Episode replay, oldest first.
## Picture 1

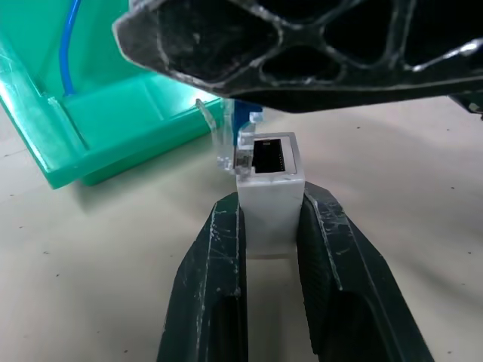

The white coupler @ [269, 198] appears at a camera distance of 0.080 m.
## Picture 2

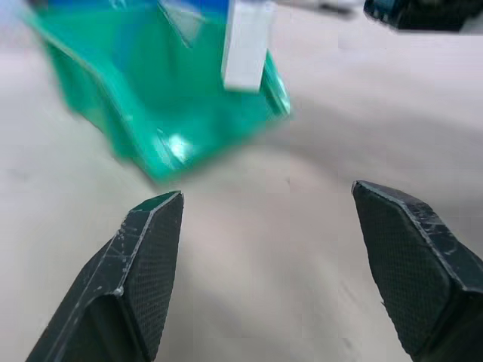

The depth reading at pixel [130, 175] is 0.207 m.
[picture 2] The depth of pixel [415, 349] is 0.067 m.
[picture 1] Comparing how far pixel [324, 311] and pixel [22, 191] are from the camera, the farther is pixel [22, 191].
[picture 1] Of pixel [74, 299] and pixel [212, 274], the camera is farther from pixel [74, 299].
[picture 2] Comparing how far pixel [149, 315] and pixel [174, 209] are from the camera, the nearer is pixel [149, 315].
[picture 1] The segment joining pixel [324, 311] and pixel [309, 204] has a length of 0.026 m.
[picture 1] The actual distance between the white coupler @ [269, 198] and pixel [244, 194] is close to 0.007 m.
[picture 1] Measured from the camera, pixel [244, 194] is 0.079 m away.
